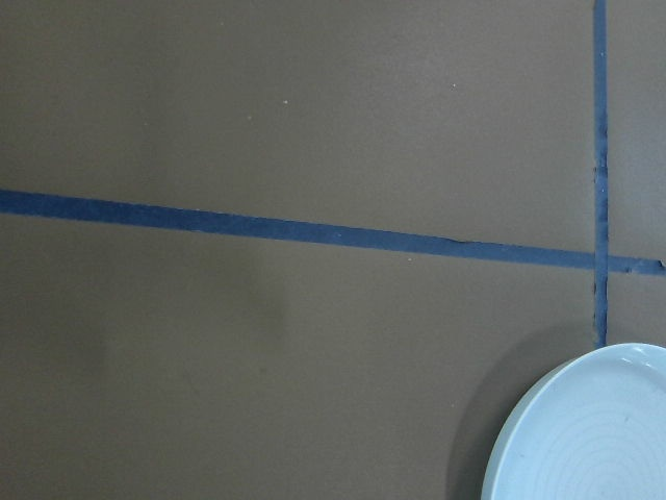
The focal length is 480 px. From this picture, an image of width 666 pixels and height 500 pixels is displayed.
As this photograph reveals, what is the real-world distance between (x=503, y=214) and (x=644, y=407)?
14.8cm

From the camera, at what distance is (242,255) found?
23.0 centimetres

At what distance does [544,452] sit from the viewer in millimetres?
269

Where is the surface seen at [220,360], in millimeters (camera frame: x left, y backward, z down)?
(52, -224, 50)

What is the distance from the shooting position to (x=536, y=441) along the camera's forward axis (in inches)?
10.50

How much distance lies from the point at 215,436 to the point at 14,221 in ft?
0.419

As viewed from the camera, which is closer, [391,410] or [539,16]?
[391,410]

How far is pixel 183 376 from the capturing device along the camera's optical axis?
21.9cm

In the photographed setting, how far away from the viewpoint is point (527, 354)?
274 mm

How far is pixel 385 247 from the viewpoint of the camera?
252 mm

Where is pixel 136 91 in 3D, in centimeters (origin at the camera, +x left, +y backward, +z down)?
(9.0, -22.0, -7.4)

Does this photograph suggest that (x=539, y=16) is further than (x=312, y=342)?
Yes

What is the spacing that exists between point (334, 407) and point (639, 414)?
0.191m

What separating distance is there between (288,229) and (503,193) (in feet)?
0.416

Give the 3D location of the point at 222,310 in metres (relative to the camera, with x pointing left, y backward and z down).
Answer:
(0.052, -0.225, 0.027)

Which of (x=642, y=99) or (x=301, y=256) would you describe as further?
(x=642, y=99)

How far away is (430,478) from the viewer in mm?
252

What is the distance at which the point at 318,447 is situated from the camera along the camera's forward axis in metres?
0.236

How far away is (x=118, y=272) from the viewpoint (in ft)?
0.699

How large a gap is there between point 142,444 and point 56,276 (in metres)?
0.082

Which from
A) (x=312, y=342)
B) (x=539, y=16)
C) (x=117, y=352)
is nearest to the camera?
(x=117, y=352)

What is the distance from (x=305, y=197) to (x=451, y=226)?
3.26 inches

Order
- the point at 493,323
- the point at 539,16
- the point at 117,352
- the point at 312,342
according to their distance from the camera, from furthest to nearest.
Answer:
the point at 539,16, the point at 493,323, the point at 312,342, the point at 117,352
